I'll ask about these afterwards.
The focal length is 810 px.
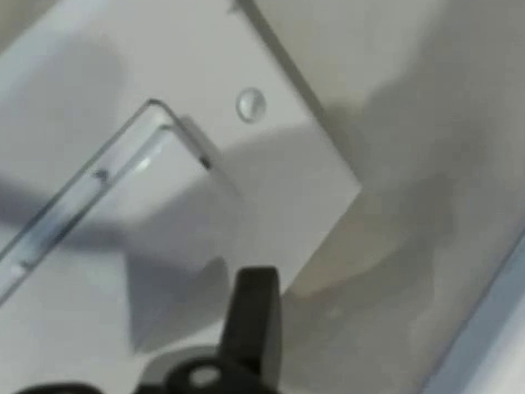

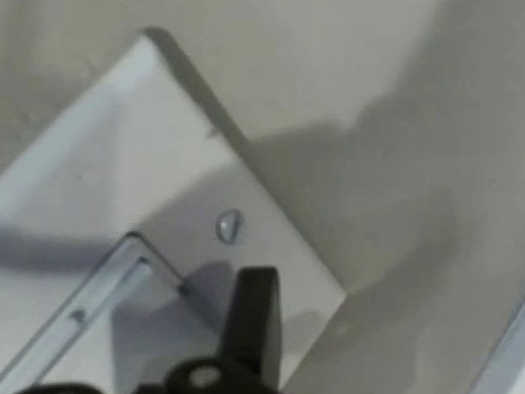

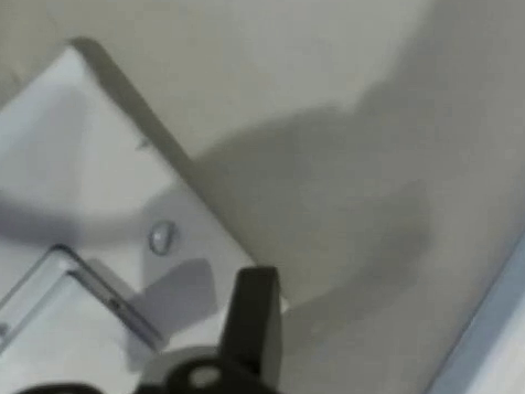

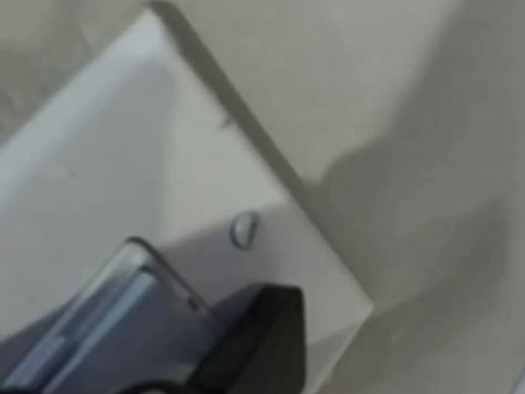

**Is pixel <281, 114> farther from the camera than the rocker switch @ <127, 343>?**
Yes.

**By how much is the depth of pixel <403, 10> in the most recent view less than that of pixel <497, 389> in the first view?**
61 mm.

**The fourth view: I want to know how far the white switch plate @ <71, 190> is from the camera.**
Roughly 126 mm.

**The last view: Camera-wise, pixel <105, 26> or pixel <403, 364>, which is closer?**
Pixel <105, 26>.

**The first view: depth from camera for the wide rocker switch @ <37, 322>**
Roughly 146 mm.

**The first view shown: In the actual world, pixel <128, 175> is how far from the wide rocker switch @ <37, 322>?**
Roughly 31 mm.

